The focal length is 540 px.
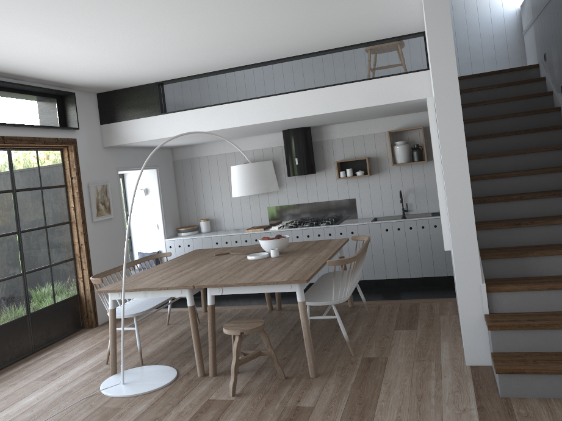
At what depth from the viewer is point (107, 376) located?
15.4 ft

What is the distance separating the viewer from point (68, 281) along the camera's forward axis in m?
6.18

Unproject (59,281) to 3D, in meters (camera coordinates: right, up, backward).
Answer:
(-2.50, -0.80, -6.03)

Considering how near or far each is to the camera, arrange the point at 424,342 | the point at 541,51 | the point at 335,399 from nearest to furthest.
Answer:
the point at 335,399, the point at 424,342, the point at 541,51

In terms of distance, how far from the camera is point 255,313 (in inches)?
244

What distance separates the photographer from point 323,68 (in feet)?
19.6

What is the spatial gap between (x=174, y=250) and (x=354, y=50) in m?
4.06

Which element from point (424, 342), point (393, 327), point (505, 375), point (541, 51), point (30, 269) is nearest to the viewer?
point (505, 375)

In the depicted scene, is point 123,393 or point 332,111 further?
point 332,111

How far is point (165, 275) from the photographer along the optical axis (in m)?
4.98

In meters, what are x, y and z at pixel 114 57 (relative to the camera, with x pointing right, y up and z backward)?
(-1.59, 1.46, -4.99)

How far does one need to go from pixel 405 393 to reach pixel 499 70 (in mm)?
4228

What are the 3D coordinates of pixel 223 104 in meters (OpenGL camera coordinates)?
(-0.69, 1.25, -6.27)

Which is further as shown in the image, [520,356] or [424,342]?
[424,342]

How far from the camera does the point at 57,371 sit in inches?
195

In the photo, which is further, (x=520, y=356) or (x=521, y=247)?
(x=521, y=247)

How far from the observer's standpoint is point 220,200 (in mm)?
8445

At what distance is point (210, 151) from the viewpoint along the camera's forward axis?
8422mm

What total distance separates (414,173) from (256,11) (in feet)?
13.7

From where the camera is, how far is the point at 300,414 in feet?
11.8

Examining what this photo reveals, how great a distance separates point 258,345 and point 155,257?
67.7 inches

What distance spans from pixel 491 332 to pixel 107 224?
186 inches

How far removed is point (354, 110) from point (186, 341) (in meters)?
3.07
